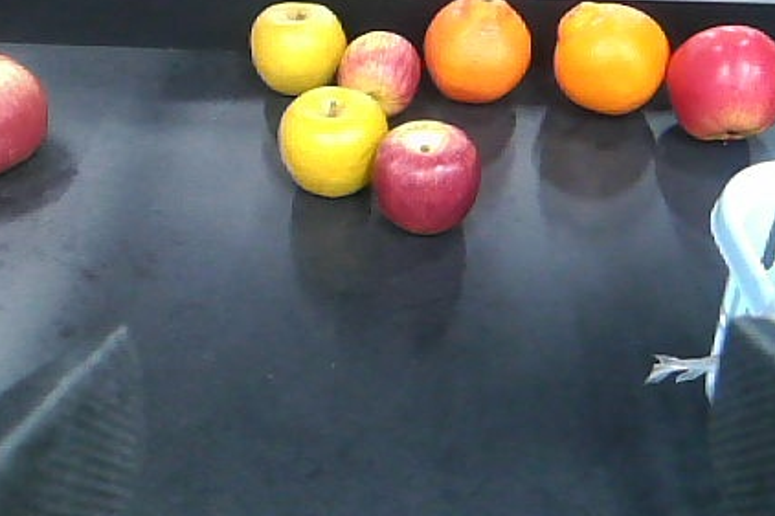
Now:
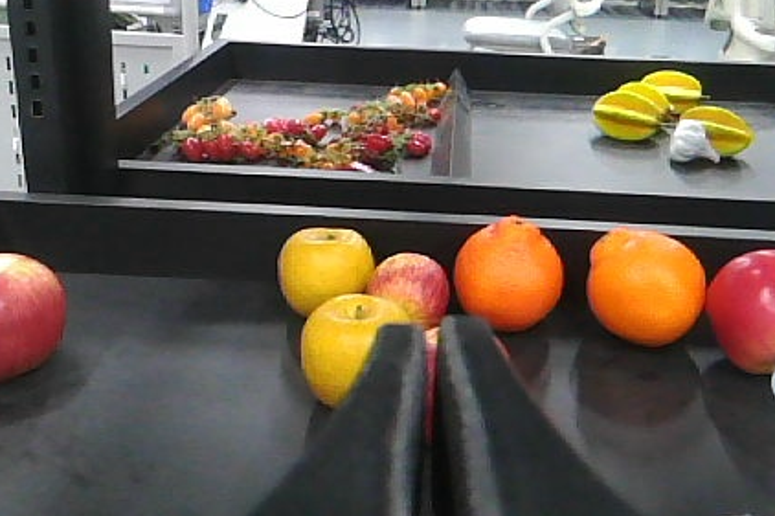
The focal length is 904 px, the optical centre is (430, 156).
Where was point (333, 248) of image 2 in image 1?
[304, 29]
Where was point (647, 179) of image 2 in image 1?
out of view
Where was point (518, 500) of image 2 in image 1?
on the gripper
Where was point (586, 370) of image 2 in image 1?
[549, 140]
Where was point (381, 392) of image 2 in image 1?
on the gripper
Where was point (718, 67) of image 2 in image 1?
out of view
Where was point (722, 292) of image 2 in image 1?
[683, 68]
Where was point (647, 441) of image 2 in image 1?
[600, 215]
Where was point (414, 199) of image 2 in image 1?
out of view
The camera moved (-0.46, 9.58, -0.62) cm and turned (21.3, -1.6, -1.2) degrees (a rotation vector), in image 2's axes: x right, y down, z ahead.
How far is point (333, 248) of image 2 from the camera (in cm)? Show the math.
Match in image 1: (304, 29)
Lens distortion: small
Without the rotation = (304, 29) rotated by (-21.3, 1.6, 1.2) degrees = (327, 367)
Parallax in y = 367 − 248 = 119 px
Pixels from centre = 367 − 156 = 211 px
Depth = (focal length × move down − pixels from centre × move ahead) ÷ parallax = (904 × 9.58 − 211 × (-0.62)) ÷ 119 = (8660.32 − (-130.82)) ÷ 119 = 8791.14 ÷ 119 = 73.9 cm
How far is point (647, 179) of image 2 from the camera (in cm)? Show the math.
Match in image 1: out of view, so can't triangulate
Estimated depth ≈ 114.1 cm
